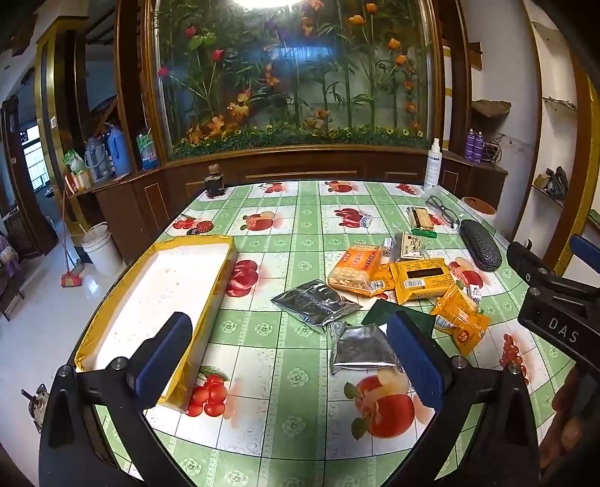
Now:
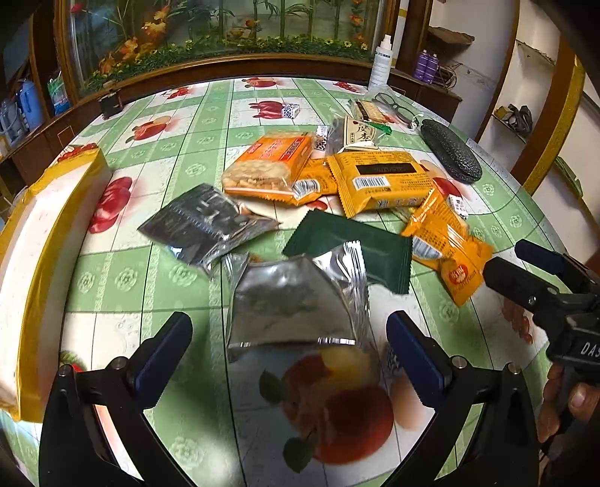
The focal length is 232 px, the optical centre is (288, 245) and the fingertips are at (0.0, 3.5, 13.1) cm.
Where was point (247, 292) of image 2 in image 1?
[345, 340]
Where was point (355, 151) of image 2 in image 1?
[407, 260]
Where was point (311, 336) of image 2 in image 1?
[375, 362]
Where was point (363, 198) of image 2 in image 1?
[408, 293]
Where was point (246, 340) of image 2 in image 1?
[343, 362]
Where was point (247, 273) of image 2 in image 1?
[345, 331]
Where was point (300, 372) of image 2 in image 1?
[365, 384]
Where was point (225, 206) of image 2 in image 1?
[332, 295]
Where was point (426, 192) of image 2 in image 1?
[447, 287]
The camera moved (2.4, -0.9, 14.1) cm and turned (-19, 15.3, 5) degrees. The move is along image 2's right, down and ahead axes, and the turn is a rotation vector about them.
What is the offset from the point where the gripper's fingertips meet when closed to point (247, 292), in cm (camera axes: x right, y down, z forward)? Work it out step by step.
Match in image 1: (345, 340)
Lens distortion: too large to triangulate
Depth ~ 13.0 cm
Right of the camera = (x - centre x) * depth / focal length = (247 - 288) * 13.0 / 232 = -2.3 cm
Down from the camera = (y - centre y) * depth / focal length = (292 - 245) * 13.0 / 232 = 2.6 cm
Offset = (right, down, depth) - fingertips = (-2.3, 2.6, 13.0) - (0.0, 3.5, 13.1) = (-2.3, -0.9, -0.1) cm
If I closed now, would that point be between the fingertips? maybe
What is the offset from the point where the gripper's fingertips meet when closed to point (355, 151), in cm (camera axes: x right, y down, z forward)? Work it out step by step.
Match in image 1: (407, 260)
Lens distortion: too large to triangulate
Depth ~ 20.9 cm
Right of the camera ~ 6.6 cm
Down from the camera ~ -9.3 cm
Offset = (right, down, depth) - fingertips = (6.6, -9.3, 20.9) - (0.0, 3.5, 13.1) = (6.6, -12.8, 7.8) cm
If I closed now, would that point be between the fingertips? no
